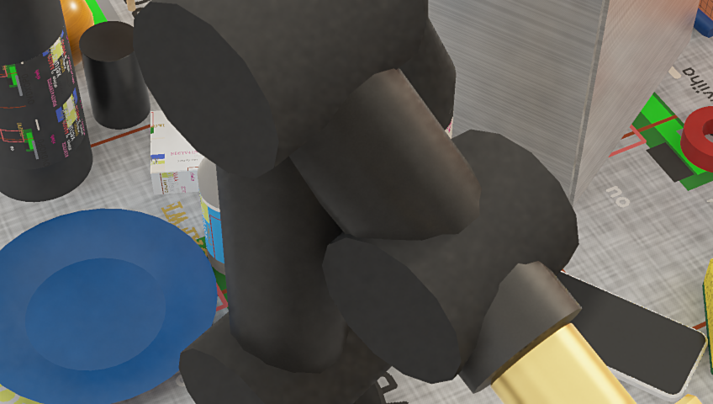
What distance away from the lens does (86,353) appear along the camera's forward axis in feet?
3.42

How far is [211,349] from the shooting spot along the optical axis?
2.855 ft

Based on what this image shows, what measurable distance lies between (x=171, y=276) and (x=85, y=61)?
206 millimetres

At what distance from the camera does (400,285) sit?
0.74m

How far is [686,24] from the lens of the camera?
1.24m

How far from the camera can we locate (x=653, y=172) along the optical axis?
1172 millimetres

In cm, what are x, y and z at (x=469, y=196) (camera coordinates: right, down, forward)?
(6.1, -0.3, 74.5)

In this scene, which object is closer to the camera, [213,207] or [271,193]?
[271,193]

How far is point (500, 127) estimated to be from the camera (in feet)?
3.67

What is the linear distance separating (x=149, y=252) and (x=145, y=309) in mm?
53

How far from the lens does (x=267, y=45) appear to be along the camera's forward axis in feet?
2.09

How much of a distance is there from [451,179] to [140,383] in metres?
0.38

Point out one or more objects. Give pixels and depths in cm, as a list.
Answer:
- phone (636,340): 104.6 cm
- cylinder (113,76): 115.6 cm

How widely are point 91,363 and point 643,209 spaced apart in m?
0.47

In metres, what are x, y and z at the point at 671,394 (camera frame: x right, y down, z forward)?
(0.232, 0.142, 1.014)

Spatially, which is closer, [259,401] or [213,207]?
[259,401]

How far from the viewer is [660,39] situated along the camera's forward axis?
3.840 feet

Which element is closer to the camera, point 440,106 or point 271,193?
point 271,193
